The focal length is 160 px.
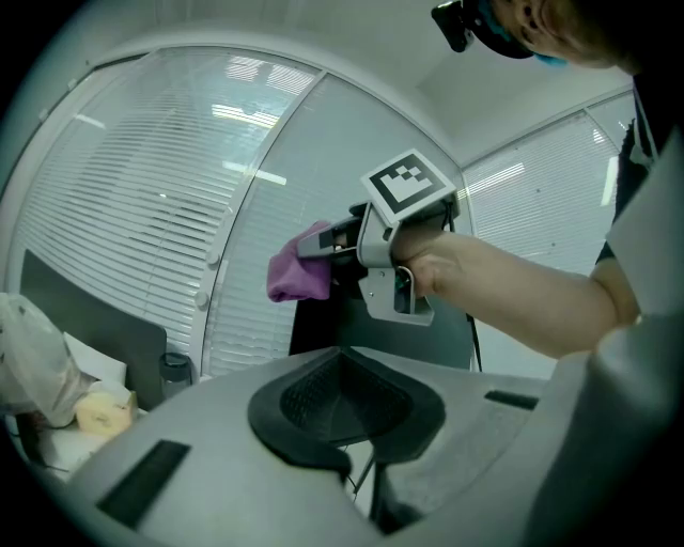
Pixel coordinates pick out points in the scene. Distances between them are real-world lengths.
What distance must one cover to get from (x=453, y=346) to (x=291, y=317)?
46.6 centimetres

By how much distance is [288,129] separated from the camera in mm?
430

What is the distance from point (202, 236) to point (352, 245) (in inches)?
14.27

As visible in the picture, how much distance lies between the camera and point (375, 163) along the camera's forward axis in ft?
1.928

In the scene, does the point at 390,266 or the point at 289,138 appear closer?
the point at 390,266

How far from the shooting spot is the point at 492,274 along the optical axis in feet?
0.342

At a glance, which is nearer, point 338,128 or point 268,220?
point 268,220

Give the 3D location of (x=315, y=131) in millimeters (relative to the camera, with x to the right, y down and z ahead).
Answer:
(-98, -518, 478)

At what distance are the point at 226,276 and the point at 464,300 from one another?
1.384 ft

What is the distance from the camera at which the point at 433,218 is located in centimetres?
14.0

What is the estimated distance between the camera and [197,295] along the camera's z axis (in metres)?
0.275

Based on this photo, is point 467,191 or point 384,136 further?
point 467,191

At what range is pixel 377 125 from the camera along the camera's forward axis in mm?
651

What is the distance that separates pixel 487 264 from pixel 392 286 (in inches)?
3.35

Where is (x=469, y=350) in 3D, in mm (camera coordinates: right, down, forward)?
(439, 272, 439)

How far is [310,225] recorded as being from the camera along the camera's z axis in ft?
1.411

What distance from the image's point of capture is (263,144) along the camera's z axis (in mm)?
381
